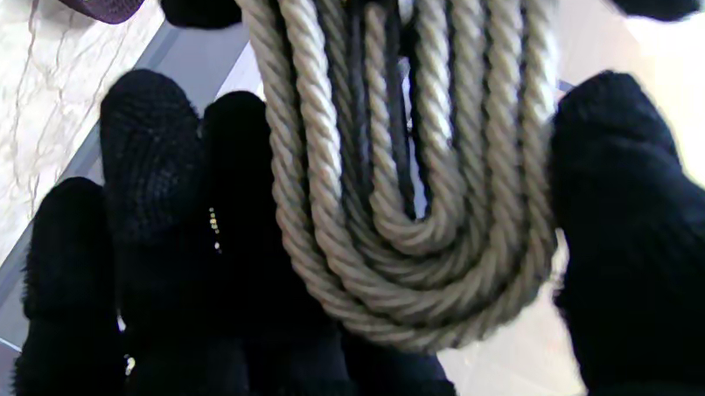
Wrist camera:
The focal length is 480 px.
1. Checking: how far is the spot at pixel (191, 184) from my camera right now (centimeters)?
7.9 centimeters.
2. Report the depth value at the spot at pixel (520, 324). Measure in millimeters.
403 millimeters.
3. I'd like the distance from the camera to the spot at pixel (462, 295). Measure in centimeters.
7.6 centimeters.
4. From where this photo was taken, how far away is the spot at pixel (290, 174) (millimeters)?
78 millimeters.
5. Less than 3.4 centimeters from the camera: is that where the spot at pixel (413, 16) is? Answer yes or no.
No.
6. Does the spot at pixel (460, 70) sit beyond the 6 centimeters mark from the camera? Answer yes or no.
Yes.
